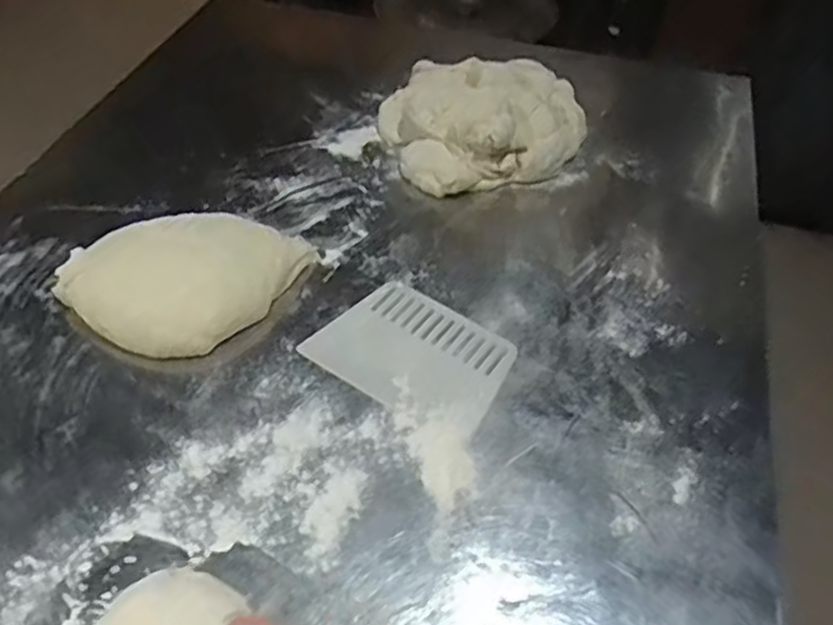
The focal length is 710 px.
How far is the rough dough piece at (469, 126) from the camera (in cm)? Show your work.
Opposite edges: (376, 126), (587, 126)
Actual size ≈ 22.5 cm
Size in the image = 587 - 376 = 211 px
Depth = focal length × actual size / size in the image = 710 × 22.5 / 211 = 75.7 cm
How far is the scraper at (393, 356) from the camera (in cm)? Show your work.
Opposite edges: (326, 324), (486, 413)
Actual size ≈ 16.6 cm
Size in the image = √((486 - 326)² + (413 - 324)²) = 183 px
Depth = focal length × actual size / size in the image = 710 × 16.6 / 183 = 64.4 cm
